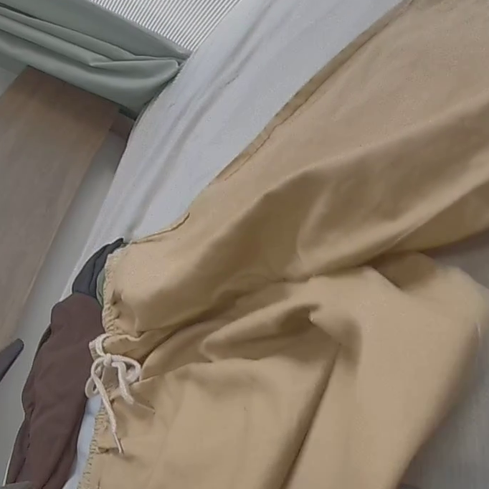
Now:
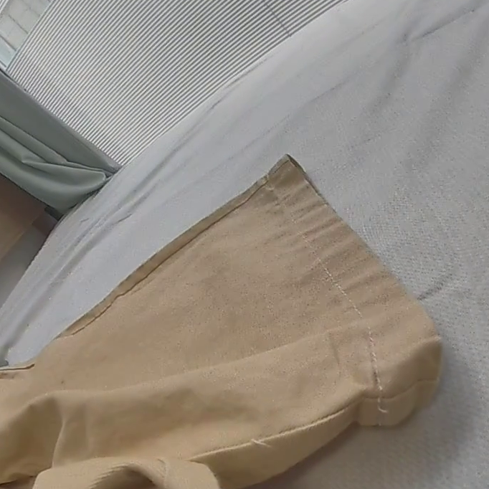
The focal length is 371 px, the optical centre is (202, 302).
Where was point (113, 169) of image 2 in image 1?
[184, 54]
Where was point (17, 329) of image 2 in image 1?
[138, 209]
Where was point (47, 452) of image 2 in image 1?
[276, 248]
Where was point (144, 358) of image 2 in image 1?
[363, 140]
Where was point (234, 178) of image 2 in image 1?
[372, 1]
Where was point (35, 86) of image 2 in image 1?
out of view
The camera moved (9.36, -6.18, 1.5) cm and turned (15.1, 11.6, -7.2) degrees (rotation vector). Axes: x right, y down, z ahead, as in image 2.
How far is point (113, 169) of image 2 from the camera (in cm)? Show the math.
Same point in image 1: (184, 54)
Lens distortion: too large to triangulate
Estimated depth ≈ 123.2 cm
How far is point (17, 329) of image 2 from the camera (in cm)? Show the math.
Same point in image 1: (138, 209)
Lens distortion: too large to triangulate
Estimated depth ≈ 60.6 cm
